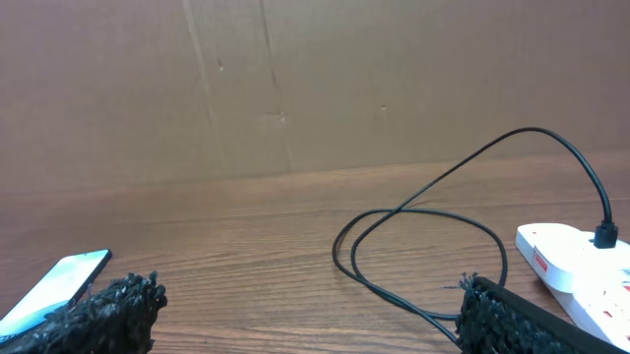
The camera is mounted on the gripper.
Q: Asked which side of the power strip the phone is on, which answer would be the truth, right or left?
A: left
Q: Suppose a toy car drives from the phone straight to the photo's right side. Does it have to cross the middle of the photo?
A: yes
Q: Sharing only one half of the picture, left or right, which half would mostly leave out the connector?
A: left
Q: Suppose the wrist-camera picture is spun 180 degrees. Of the phone or the connector, which ends up closer to the image's top?
A: the phone
Q: Assuming x increases rightward, does the connector have a smaller x-coordinate than the image's centre pixel?
A: no
Q: In a camera frame with z pointing forward, is the z-offset from the phone to the power strip negative or positive?
A: negative
